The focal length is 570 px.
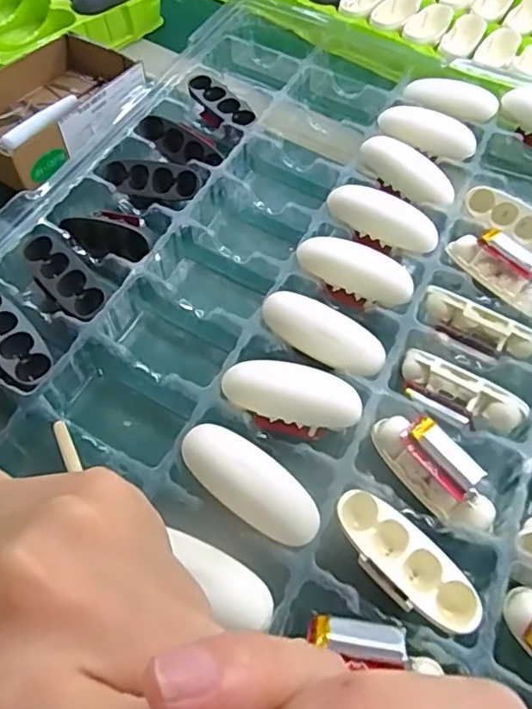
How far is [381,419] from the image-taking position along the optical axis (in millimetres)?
293

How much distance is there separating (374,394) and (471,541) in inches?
2.91

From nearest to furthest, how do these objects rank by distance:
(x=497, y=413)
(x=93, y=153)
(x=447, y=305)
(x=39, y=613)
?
(x=39, y=613) → (x=497, y=413) → (x=447, y=305) → (x=93, y=153)

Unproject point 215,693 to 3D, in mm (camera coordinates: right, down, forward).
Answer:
(-7, 47, 91)

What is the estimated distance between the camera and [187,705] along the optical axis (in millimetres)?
89

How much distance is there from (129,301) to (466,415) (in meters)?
0.19

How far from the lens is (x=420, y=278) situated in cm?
31.9

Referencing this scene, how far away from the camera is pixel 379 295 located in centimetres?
32.0

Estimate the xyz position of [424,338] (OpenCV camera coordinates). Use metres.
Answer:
(0.086, -0.010, 0.313)

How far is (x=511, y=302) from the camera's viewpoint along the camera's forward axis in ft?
1.06

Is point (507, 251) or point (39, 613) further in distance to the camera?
point (507, 251)

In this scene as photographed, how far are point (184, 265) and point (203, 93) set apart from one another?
0.453 feet

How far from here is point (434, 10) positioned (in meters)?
0.46

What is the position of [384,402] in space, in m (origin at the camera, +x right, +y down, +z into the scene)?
(0.058, 0.022, 0.293)

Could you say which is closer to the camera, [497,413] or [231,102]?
[497,413]

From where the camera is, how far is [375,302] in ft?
1.06

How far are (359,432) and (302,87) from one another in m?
0.27

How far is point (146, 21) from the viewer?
1.446 ft

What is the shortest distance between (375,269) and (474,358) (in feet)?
0.23

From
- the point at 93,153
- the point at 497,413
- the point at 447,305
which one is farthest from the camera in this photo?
the point at 93,153

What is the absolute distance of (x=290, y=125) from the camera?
0.40 metres

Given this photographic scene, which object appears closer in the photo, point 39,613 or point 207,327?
point 39,613

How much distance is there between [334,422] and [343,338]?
0.133 ft
